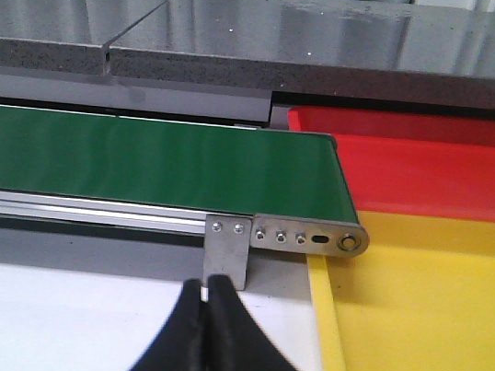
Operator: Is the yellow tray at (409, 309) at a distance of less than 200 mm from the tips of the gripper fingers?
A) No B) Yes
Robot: A
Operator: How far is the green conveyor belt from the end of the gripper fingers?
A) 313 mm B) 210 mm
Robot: A
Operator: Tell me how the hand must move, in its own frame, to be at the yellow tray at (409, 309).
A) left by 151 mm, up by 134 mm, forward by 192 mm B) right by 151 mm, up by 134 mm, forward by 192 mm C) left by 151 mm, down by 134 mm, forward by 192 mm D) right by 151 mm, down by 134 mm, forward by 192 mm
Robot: D
